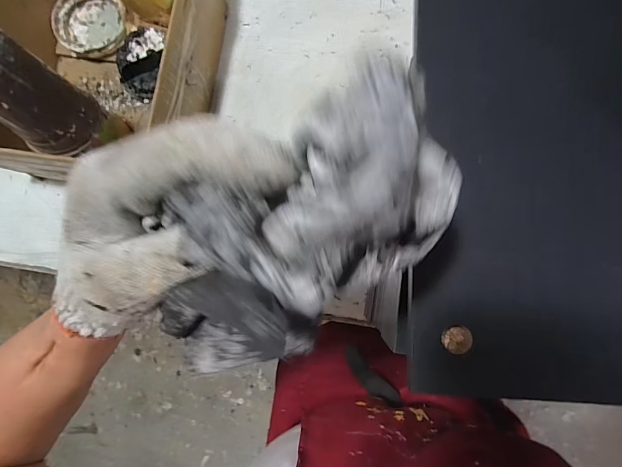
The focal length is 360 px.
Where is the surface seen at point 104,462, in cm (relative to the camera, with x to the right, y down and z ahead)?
(-77.4, 86.4, 132.2)

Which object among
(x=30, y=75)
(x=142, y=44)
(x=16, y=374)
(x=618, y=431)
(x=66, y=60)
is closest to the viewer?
(x=16, y=374)

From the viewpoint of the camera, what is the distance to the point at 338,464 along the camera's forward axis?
0.23 m

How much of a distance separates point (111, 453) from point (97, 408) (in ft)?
0.59

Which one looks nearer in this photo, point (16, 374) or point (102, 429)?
point (16, 374)

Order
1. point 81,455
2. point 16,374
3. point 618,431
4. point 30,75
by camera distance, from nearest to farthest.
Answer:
point 16,374
point 30,75
point 618,431
point 81,455

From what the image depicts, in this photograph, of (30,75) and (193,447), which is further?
(193,447)

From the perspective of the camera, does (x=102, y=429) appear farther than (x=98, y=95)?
Yes

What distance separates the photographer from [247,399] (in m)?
1.30

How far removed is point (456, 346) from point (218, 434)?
1.37 meters

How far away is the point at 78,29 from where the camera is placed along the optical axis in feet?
1.84

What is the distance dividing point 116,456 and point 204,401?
15.87 inches

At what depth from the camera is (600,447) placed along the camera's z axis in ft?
3.71

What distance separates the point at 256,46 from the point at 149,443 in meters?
1.41

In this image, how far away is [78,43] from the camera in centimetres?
55.7

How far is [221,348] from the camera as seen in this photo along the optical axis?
0.15 meters

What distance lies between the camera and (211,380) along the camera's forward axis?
1.32 metres

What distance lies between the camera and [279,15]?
562mm

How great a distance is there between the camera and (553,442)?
1169 mm

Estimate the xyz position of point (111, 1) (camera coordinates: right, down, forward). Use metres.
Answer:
(-0.297, -0.344, 0.563)

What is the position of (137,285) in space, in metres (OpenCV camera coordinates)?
(-0.067, 0.021, 0.141)

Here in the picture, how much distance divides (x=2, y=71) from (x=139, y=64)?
20.5 cm

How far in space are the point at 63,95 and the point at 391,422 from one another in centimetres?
47.4
